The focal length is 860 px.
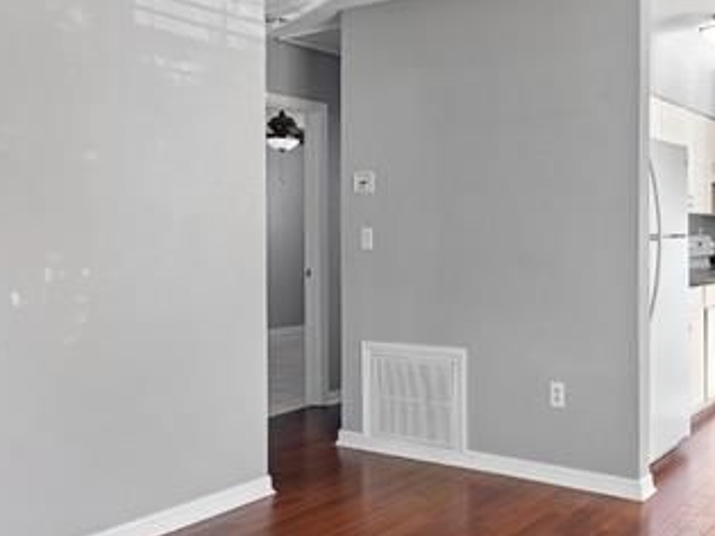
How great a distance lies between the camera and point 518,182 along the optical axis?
13.7ft

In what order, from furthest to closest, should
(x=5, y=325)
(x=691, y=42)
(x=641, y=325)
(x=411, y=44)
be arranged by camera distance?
(x=691, y=42) > (x=411, y=44) > (x=641, y=325) > (x=5, y=325)

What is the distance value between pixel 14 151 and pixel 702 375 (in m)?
4.27

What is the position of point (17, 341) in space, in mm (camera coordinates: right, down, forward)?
(-1160, 246, 3130)

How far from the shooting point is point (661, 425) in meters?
4.41

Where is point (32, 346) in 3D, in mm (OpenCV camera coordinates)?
(-1124, 267, 3177)

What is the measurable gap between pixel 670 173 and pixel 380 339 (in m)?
1.82

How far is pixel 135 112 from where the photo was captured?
3465 mm

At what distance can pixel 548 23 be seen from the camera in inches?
159

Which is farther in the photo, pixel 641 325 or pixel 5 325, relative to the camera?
pixel 641 325

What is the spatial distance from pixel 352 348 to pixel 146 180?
5.83 feet

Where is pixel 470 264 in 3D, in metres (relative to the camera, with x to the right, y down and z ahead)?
(0.60, -0.02, 4.36)

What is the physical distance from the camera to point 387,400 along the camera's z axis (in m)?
4.73

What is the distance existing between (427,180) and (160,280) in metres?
1.58

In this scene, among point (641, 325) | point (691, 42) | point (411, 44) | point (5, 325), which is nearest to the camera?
point (5, 325)

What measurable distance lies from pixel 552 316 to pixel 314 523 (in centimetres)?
144

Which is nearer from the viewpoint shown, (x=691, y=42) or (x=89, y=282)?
(x=89, y=282)

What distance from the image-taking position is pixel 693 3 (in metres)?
4.56

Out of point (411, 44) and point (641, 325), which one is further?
point (411, 44)

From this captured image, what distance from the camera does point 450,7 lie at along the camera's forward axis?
4415 millimetres

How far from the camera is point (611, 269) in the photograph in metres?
3.85

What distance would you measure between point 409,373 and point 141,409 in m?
1.56

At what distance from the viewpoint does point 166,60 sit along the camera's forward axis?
358cm
